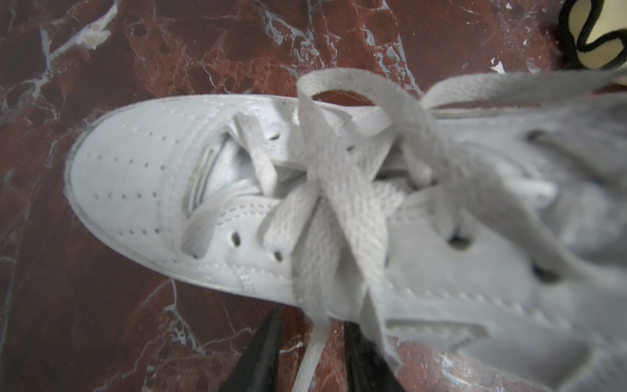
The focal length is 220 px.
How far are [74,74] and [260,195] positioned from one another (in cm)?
19.9

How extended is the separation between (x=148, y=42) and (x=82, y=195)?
0.432 ft

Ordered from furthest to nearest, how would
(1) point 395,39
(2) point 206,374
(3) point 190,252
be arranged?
(1) point 395,39
(2) point 206,374
(3) point 190,252

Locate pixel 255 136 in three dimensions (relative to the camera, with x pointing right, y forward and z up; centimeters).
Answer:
(-1.8, 7.0, 1.7)

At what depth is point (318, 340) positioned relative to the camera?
121 millimetres

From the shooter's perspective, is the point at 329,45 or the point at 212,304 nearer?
the point at 212,304

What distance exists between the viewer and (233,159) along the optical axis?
2.90 inches

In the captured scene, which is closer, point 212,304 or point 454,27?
point 212,304

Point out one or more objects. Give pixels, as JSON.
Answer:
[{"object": "laces", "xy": [339, 203]}]

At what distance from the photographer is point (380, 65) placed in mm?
155

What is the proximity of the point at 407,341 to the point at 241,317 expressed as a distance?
0.307 ft

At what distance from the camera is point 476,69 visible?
15.3cm

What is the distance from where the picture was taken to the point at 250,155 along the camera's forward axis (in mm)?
70

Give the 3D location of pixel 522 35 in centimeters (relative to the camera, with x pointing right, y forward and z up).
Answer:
(15.0, 15.7, 10.7)

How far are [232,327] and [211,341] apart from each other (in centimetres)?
1.3

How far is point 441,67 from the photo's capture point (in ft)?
0.503

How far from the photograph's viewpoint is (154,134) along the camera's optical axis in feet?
0.278

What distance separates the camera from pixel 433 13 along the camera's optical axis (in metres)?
0.162
